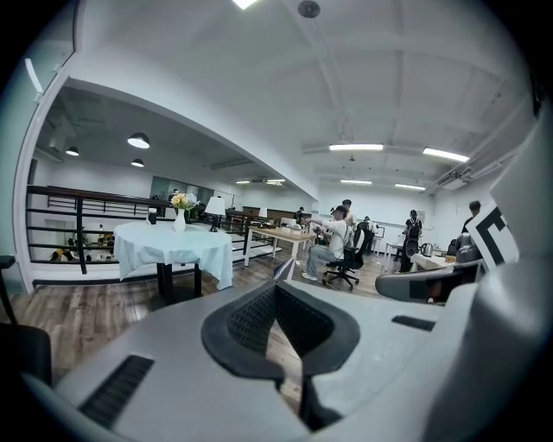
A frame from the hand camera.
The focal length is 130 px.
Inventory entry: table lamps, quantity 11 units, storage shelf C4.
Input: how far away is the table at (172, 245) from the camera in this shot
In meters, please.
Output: 0.63
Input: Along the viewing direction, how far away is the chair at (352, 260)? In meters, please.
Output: 1.85
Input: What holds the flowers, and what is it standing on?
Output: A white vase on the cloth-covered table
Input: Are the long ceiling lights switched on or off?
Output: Switched on
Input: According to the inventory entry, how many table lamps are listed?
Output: The entry lists 11 units of table lamps.
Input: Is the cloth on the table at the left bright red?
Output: No, it is pale blue.
